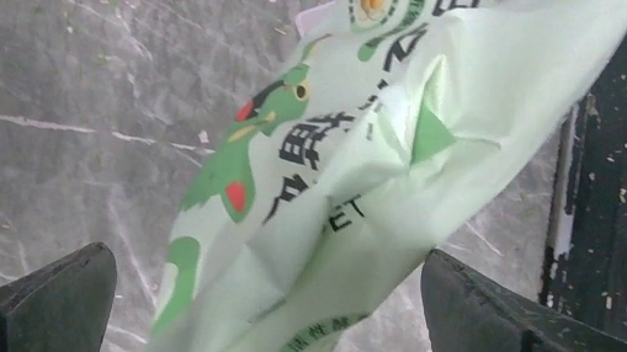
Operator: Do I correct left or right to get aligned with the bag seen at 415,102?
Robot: right
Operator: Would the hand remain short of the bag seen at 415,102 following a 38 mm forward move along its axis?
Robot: no
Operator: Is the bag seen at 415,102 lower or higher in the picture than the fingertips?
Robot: higher
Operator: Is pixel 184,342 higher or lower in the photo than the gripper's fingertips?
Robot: lower
